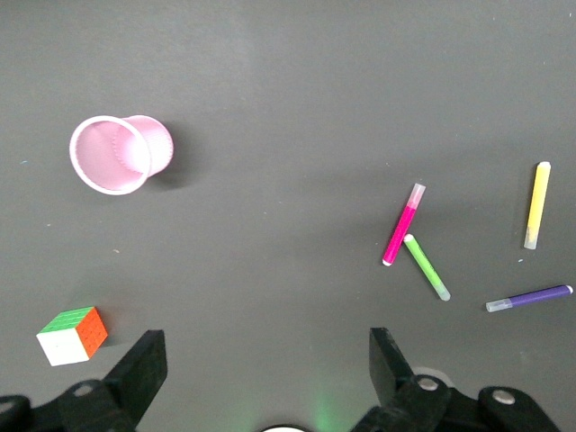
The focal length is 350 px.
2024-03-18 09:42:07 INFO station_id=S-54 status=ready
**Question:** After going 20 cm forward, am I still short of the pale pink cup at (121,153)?
**Answer:** yep

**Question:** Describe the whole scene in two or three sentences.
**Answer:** A pink cup lies on its side on a plain grey surface, with a puzzle cube showing green, white and orange faces below it. Four markers in pink, green, yellow and purple are scattered on the right. Black gripper parts reach in from the bottom edge.

**Question:** Calculate the gripper-frame translation, excluding approach, that aligns the gripper with the pale pink cup at (121,153). Use a full sentence.
**Answer:** In its own frame, the gripper should go toward the pale pink cup at (121,153) by 22.6 cm to the left and 12.6 cm up.

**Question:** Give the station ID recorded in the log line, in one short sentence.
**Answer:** The station ID is S-54.

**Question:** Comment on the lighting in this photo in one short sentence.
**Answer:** The lighting is fairly even, with soft shadows beside the objects.

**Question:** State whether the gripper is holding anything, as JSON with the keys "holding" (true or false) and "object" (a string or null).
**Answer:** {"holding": false, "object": null}

